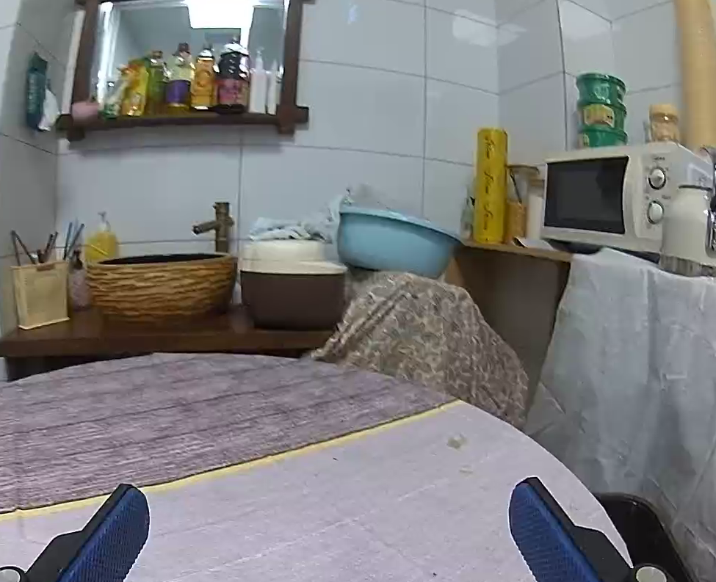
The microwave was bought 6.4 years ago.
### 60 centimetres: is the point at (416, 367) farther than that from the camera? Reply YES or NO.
YES.

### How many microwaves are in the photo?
There is one microwave.

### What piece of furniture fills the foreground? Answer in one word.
Table

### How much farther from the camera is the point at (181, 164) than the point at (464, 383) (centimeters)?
That's about 19.5 centimetres.

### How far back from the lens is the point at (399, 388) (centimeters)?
62.2 centimetres, roughly.

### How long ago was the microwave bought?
6.4 years ago

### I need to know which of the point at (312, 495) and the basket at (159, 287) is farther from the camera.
That's the basket at (159, 287).

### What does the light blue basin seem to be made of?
The basin seems to be made of plastic.

